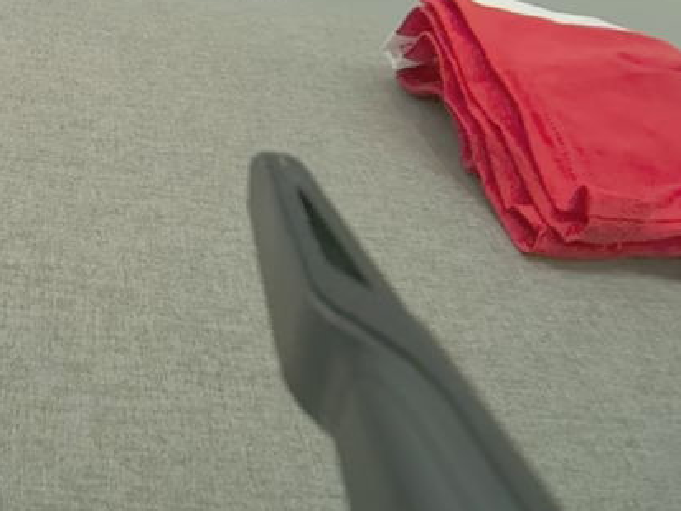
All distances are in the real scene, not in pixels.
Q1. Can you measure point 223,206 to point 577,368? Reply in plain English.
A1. My estimate is 128 mm.

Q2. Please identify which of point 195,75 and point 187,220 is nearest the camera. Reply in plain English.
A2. Point 187,220 is nearer the lens.

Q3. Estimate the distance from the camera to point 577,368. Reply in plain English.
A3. About 311 mm from the camera.

